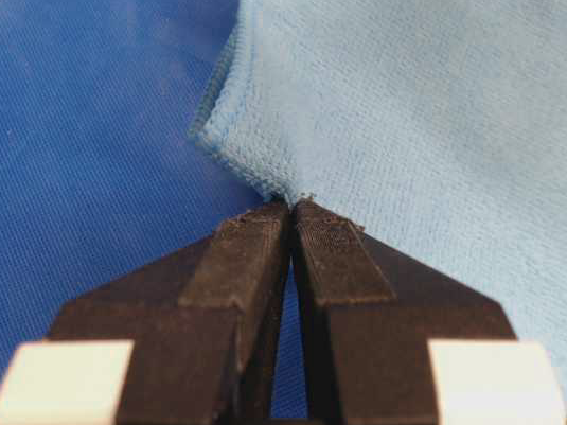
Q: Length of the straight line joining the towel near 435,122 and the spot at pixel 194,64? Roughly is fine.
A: 9 centimeters
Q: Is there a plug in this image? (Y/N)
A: N
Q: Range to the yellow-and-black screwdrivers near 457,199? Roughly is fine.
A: not in view
